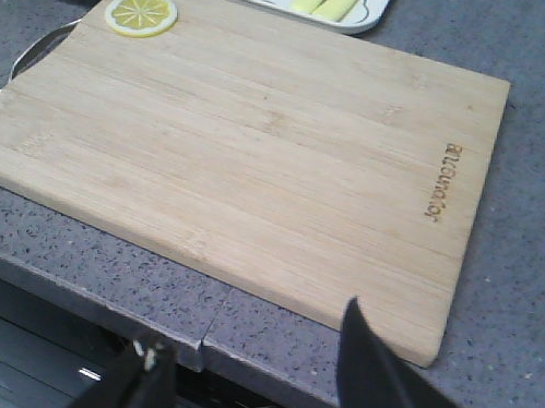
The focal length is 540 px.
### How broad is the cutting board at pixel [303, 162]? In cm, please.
32.1 cm

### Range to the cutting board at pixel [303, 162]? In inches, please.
13.7 in

